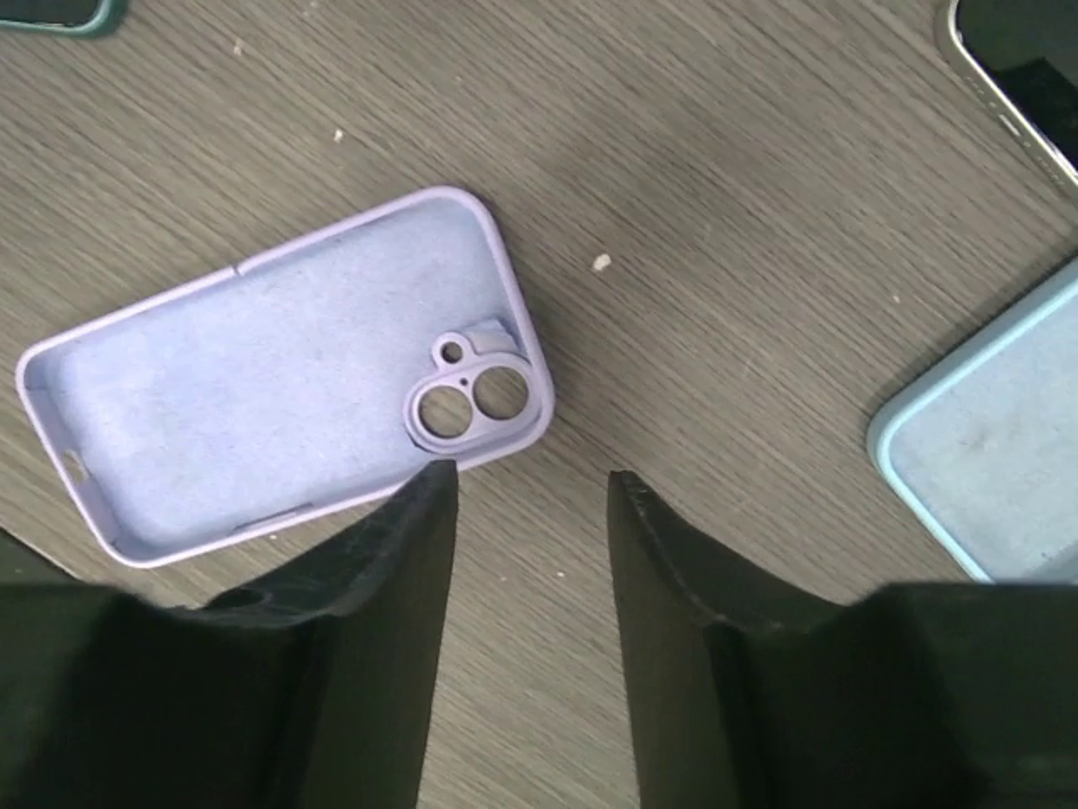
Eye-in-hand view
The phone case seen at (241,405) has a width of 79 millimeters.
